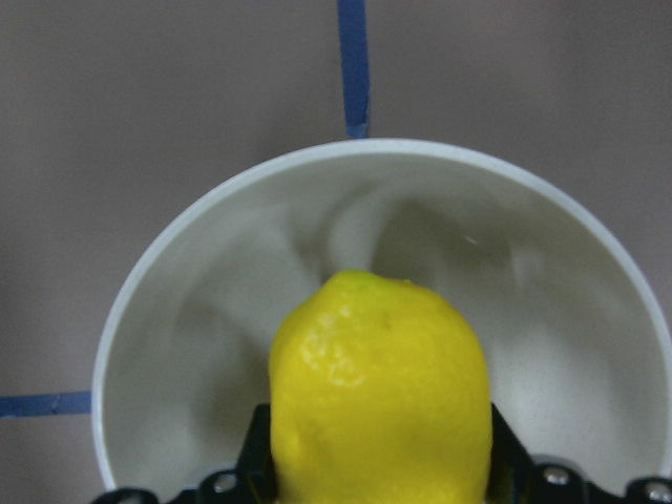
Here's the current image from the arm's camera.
Distance to point column 322, row 110 exceeds distance to point column 450, row 385 by how much? Answer: Roughly 5 centimeters.
Distance to point column 377, row 78 exceeds distance to point column 414, row 473 by how much? Answer: Roughly 5 centimeters.
Distance to point column 42, row 383 exceeds distance to point column 632, row 273 by how much? Answer: Roughly 10 centimeters.
What is the true 3D distance from point column 42, row 383 to point column 322, row 110? Answer: Roughly 16 centimeters.
distance point column 632, row 273 and point column 377, row 78 Answer: Roughly 11 centimeters.
how far away is point column 309, row 128 from the camera in this shot Answer: Roughly 18 centimeters.
